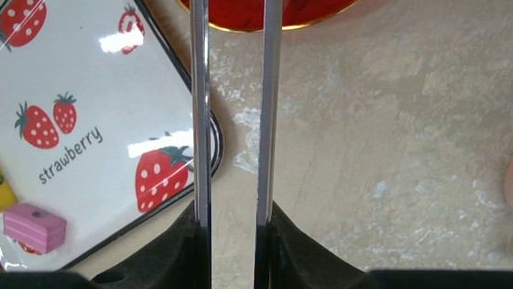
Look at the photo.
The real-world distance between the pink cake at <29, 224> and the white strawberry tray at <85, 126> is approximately 13 cm.
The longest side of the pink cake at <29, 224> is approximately 7 cm.
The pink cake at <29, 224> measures 4 cm across.
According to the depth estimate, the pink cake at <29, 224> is 40 cm from the camera.
